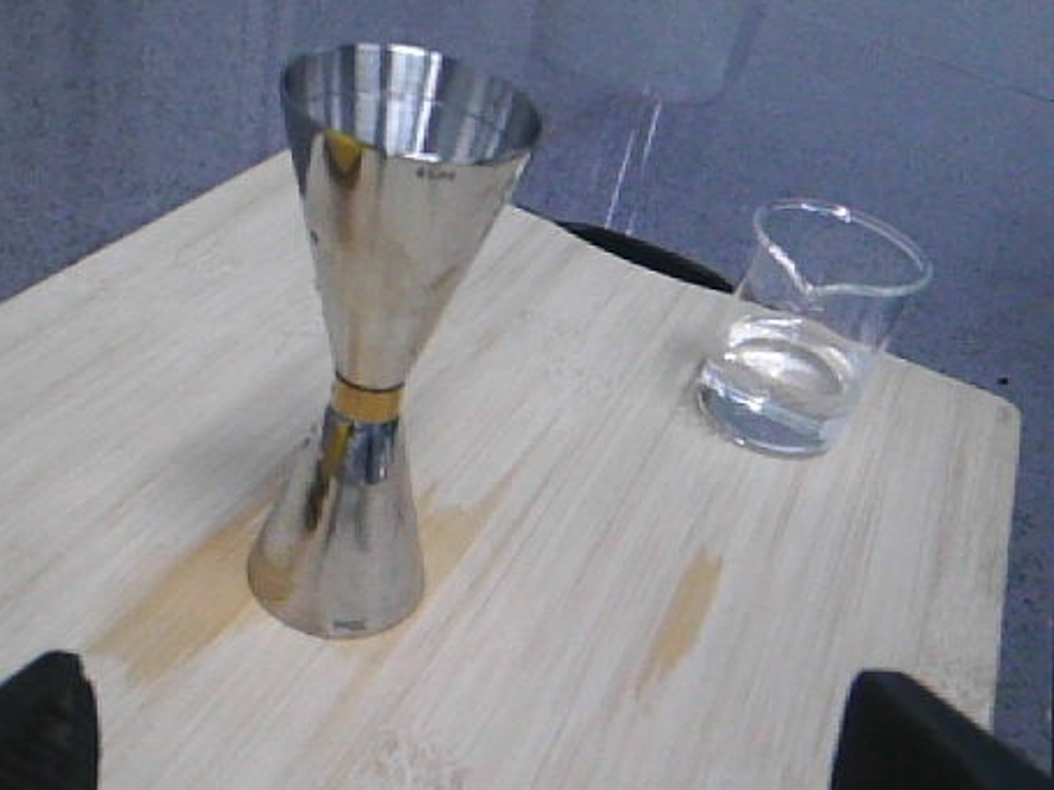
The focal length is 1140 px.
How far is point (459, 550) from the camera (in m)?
0.280
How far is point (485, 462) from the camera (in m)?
0.310
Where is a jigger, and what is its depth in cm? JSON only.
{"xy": [390, 195], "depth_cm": 18.4}
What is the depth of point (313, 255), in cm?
20.7
